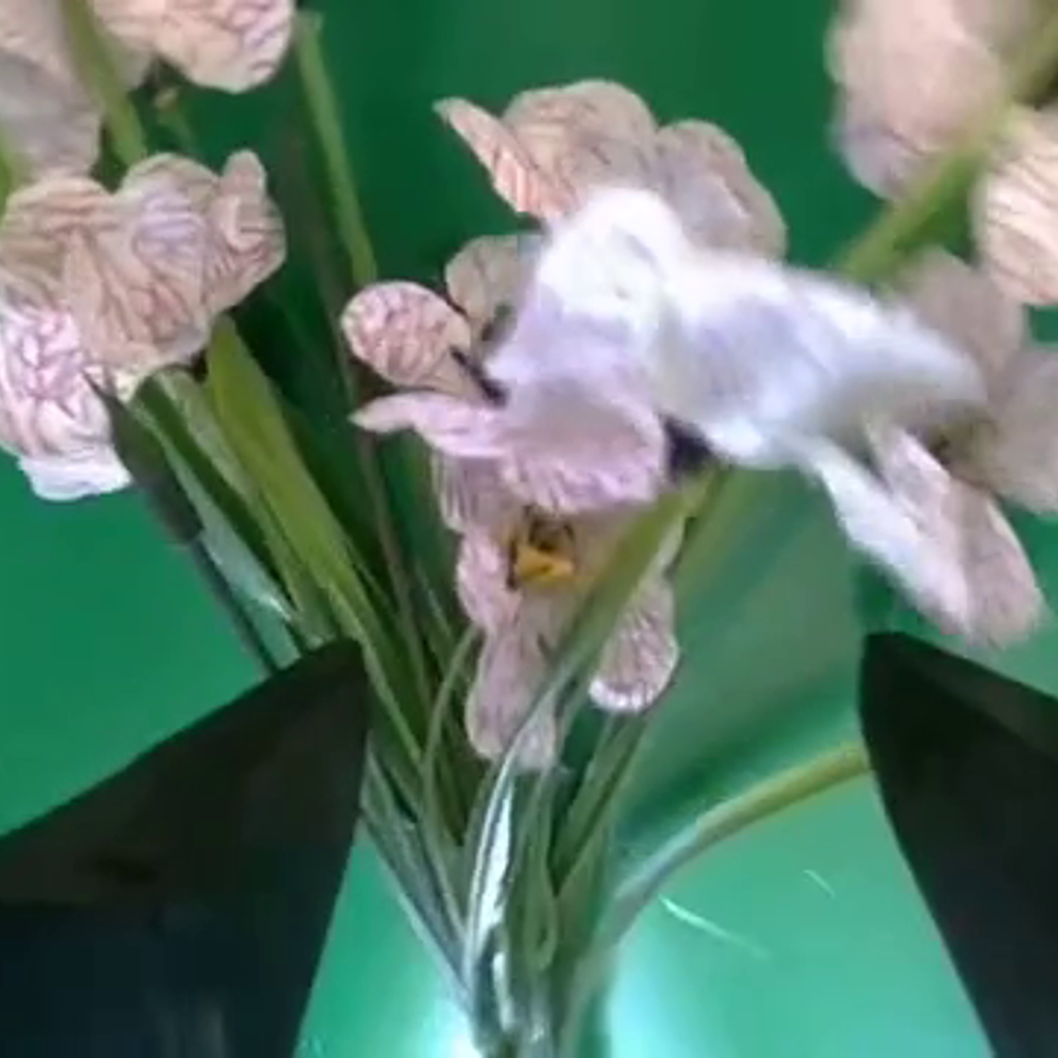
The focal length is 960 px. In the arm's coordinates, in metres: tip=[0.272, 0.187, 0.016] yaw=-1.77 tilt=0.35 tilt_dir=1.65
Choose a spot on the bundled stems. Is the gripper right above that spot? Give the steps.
Bundled stems: at (533, 853)
Going straight down, the gripper lands at: (609, 688)
Gap right in the image ≈ -0.009 m
Gap up in the image ≈ -0.027 m
Image right, in the arm's axes = (cos(yaw), sin(yaw)) = (cos(-1.77), sin(-1.77)) = (-0.198, -0.980)
Image up, in the arm's axes = (-sin(yaw), cos(yaw)) = (0.980, -0.198)
Move = gap right × image right + gap up × image up = -0.009 × (-0.198, -0.980) + (-0.027) × (0.980, -0.198) = (-0.025, 0.014) m
New position = tip + move = (0.272, 0.187) + (-0.025, 0.014) = (0.247, 0.201) m
Distance to move = √((-0.025)² + 0.014²) = 0.029 m
Lined up (within 0.02 m)? 0.029 ≥ 0.02, so no
